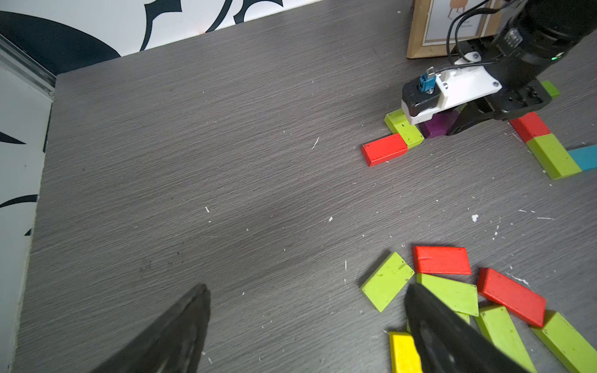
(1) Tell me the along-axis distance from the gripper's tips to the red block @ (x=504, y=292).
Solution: The red block @ (x=504, y=292) is 9 cm ahead.
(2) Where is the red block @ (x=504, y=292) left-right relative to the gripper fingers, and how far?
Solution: About 22 cm to the right.
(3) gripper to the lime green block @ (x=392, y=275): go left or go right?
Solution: Going by the photo, right.
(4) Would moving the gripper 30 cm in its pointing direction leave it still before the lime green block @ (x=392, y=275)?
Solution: No
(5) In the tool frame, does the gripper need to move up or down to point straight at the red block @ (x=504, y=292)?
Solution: For pointing at the red block @ (x=504, y=292), the required vertical shift in the end effector's frame is down.
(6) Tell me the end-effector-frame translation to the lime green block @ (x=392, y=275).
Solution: It's 10 cm to the right, 11 cm down and 11 cm forward.
